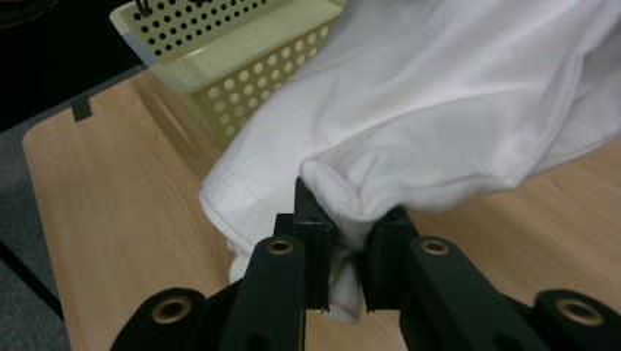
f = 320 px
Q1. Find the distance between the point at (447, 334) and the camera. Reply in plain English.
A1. The camera sees the point at (447, 334) at a depth of 50 millimetres.

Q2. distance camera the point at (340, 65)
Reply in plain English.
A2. The depth of the point at (340, 65) is 130 millimetres.

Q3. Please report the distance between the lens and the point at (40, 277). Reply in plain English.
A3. The camera sees the point at (40, 277) at a depth of 963 millimetres.

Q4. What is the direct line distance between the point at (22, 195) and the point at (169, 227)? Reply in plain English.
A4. Measured point to point, the point at (22, 195) and the point at (169, 227) are 1305 millimetres apart.

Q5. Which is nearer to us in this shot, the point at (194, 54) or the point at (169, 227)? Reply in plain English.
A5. When the point at (194, 54) and the point at (169, 227) are compared by distance to the camera, the closer is the point at (169, 227).

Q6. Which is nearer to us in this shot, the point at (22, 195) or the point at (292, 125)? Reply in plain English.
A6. Between the point at (22, 195) and the point at (292, 125), the lens is nearest to the point at (292, 125).

